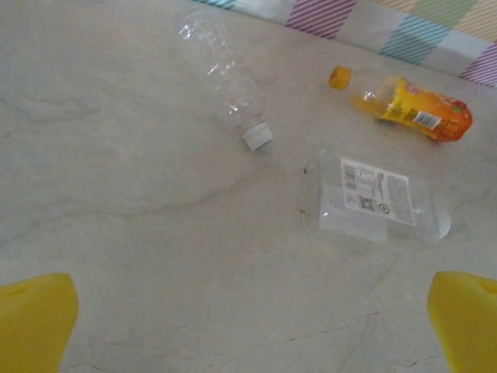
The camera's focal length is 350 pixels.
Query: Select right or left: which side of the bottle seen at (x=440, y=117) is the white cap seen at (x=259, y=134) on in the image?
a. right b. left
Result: b. left
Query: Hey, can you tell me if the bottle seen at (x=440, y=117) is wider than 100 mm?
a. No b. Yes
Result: a. No
